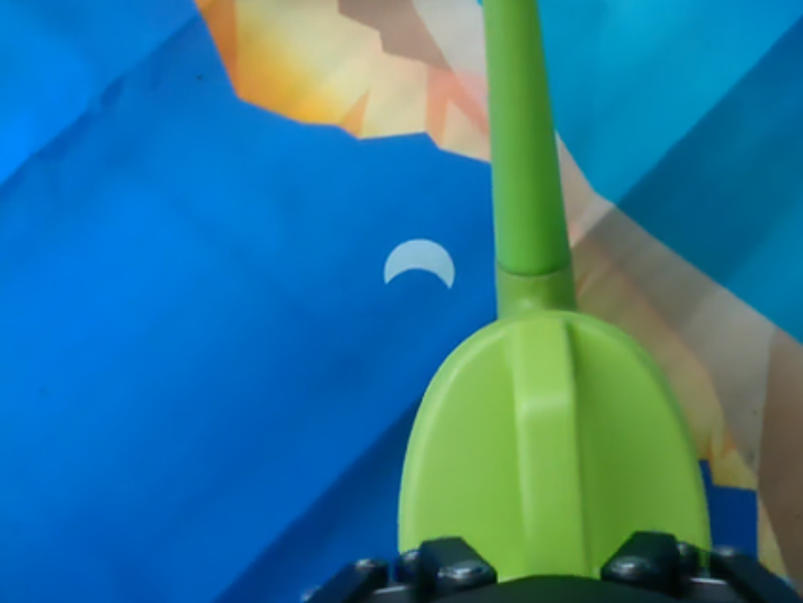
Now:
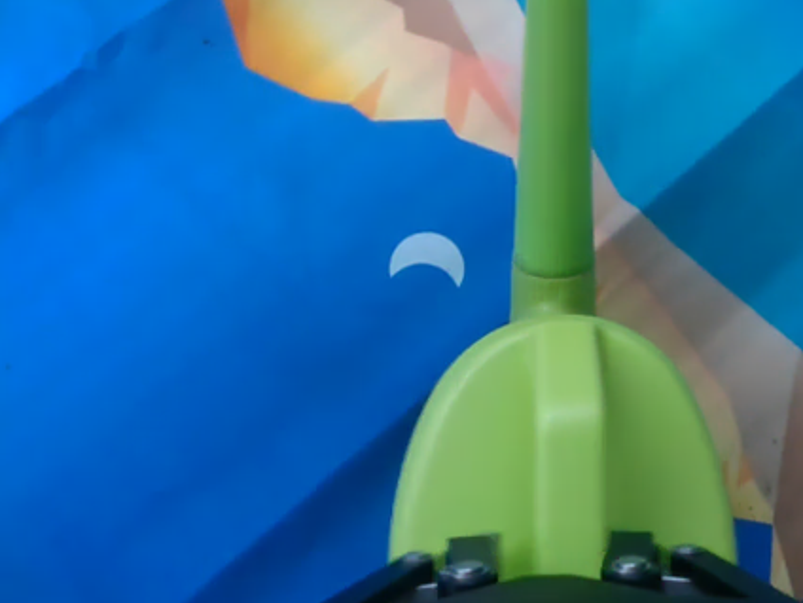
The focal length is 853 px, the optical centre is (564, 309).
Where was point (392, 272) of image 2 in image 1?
[387, 279]
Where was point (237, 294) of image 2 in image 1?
[245, 310]
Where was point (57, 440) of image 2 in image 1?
[92, 455]
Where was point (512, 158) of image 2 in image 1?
[490, 164]
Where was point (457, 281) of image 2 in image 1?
[448, 283]
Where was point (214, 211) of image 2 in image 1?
[219, 234]
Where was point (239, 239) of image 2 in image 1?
[243, 259]
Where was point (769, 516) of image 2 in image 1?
[754, 483]
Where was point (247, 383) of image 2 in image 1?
[260, 391]
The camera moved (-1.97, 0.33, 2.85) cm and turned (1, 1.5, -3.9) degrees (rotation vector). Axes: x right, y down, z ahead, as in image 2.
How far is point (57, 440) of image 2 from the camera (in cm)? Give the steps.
In image 1: (92, 455)
Lens distortion: small
With the camera's turn undone = (92, 455) rotated by (-1, -1.5, 3.9) degrees = (51, 439)
Shift in x = 51 - 57 = -6 px, too small to triangulate
Depth ≈ 40.2 cm
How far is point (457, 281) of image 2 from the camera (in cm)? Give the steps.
In image 1: (448, 283)
Lens distortion: small
With the camera's turn undone = (448, 283) rotated by (-1, -1.5, 3.9) degrees = (427, 289)
Shift in x = 427 - 457 = -30 px
Pixels from centre = 427 - 564 = -137 px
Depth = (focal length * move right - pixels from centre * move ahead) / shift = (853 * (-1.97) - (-137) * 2.85) / (-30) = (-1680.41 - (-390.45)) / (-30) = -1289.96 / (-30) = 43.0 cm
